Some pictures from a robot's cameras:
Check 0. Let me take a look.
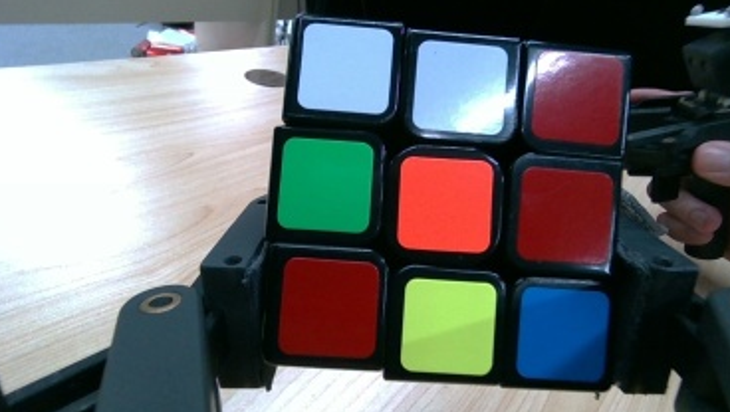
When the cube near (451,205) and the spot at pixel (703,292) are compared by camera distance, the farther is the spot at pixel (703,292).
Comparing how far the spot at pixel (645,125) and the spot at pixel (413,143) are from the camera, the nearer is the spot at pixel (413,143).
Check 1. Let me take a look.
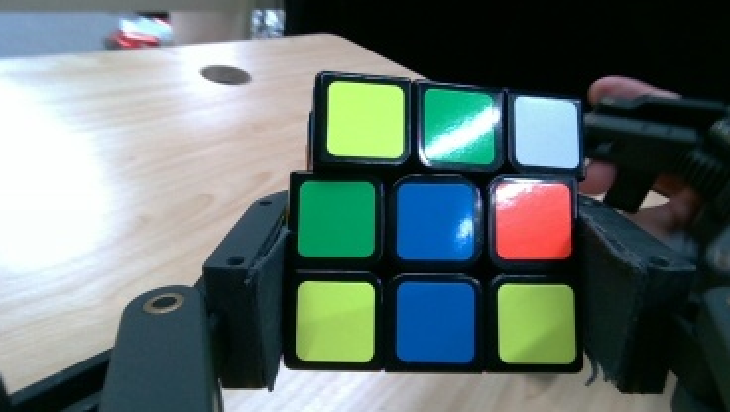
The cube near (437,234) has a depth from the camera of 8.8 cm.
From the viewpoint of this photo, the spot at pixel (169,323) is 6.6 cm away.
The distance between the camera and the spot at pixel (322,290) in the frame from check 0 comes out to 7.8 cm.
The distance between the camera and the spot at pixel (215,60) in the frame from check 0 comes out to 47.2 cm.
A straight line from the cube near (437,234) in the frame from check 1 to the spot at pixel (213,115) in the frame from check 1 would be 32.9 cm long.
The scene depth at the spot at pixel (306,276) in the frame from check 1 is 8.8 cm.
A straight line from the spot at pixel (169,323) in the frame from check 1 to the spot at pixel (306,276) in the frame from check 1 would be 2.9 cm long.
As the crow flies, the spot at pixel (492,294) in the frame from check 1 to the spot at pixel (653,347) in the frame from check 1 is 2.8 cm.
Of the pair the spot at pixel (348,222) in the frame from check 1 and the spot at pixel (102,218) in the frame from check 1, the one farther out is the spot at pixel (102,218) in the frame from check 1.
